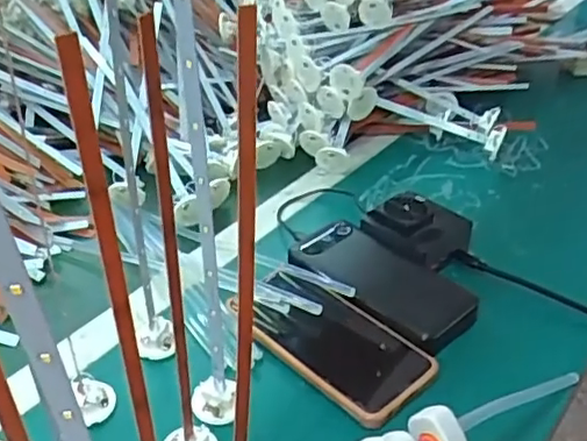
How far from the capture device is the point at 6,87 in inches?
29.36

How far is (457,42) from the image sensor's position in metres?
0.82

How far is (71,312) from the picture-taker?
2.042 ft

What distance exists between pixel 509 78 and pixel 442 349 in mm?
445

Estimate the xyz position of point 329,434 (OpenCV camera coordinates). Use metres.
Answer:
(0.025, 0.148, 0.457)

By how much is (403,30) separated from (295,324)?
409 millimetres

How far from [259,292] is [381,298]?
0.10 meters

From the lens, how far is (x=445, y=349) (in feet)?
1.67

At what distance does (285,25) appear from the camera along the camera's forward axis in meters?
0.76

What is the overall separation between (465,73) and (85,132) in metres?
0.65

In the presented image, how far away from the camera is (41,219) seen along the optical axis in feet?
2.05

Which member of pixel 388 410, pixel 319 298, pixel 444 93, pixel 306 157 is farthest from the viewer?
pixel 444 93

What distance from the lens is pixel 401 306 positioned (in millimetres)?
528

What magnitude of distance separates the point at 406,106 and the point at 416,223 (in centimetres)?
24.3

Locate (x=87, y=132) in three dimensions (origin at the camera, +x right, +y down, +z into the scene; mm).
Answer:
(-81, -35, 262)

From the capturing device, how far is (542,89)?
845 mm

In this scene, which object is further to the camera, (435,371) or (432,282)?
(432,282)

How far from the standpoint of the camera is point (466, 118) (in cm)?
78.0

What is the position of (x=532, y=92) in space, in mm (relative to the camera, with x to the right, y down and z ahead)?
(287, -153, 823)

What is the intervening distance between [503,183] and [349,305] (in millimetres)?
270

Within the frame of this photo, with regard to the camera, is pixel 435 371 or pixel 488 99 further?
pixel 488 99

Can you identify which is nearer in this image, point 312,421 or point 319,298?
point 312,421

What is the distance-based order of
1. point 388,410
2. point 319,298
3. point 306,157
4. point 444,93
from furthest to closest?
point 444,93
point 306,157
point 319,298
point 388,410
